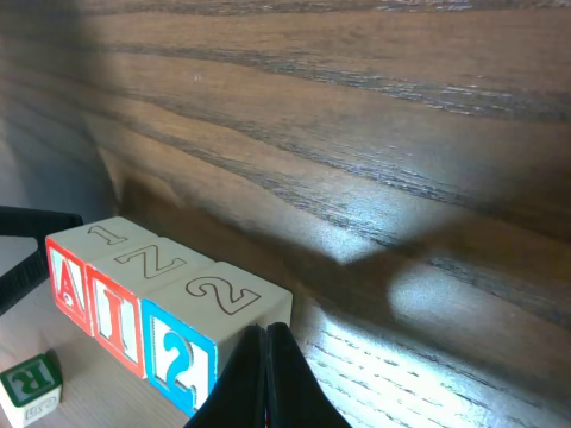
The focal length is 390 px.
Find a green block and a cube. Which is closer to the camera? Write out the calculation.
Green block: pixel (30, 379), depth ≈ 25.8 cm
Cube: pixel (82, 244), depth ≈ 13.2 cm
Compare the depths: 13.2 < 25.8
Answer: cube
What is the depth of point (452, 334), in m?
0.082
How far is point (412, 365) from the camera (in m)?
0.090
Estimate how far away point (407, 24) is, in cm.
7.4
